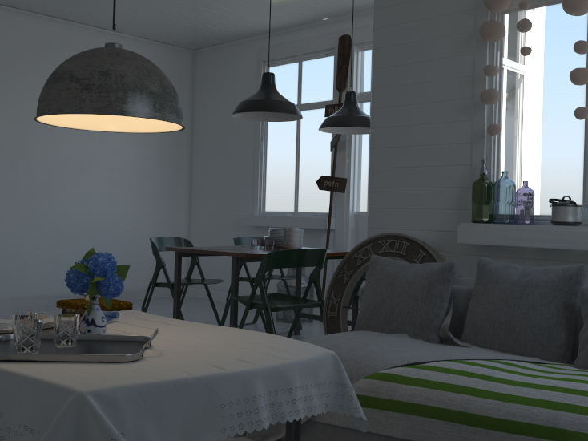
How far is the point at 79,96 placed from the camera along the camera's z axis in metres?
2.63

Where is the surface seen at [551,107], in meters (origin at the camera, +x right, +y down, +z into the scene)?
(1.59, -0.70, 4.39)

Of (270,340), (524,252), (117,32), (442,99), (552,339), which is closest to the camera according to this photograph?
(270,340)

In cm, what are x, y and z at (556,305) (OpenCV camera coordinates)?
(138, 45, 374)

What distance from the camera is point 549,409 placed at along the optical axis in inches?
115

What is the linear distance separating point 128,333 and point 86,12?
672 cm

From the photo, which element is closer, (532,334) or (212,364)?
(212,364)

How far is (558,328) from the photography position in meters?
3.70

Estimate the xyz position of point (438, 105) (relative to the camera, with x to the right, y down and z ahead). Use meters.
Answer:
(1.00, -0.79, 4.88)

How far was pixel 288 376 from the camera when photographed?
2564 millimetres

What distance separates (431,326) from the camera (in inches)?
162

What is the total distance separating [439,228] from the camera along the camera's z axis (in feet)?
16.0

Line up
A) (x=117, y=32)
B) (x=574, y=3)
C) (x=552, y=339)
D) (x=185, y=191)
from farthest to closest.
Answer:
(x=185, y=191), (x=117, y=32), (x=574, y=3), (x=552, y=339)

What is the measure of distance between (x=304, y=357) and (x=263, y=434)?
1.35m

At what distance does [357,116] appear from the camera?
23.3 feet

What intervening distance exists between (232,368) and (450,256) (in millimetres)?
2690

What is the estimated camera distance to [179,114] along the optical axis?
287 cm

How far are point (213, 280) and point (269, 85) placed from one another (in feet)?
6.48

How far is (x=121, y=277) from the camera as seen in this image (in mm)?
2851

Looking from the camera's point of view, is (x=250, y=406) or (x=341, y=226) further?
(x=341, y=226)

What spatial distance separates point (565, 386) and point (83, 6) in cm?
732

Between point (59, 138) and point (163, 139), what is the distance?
5.32ft

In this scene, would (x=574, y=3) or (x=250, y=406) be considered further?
(x=574, y=3)
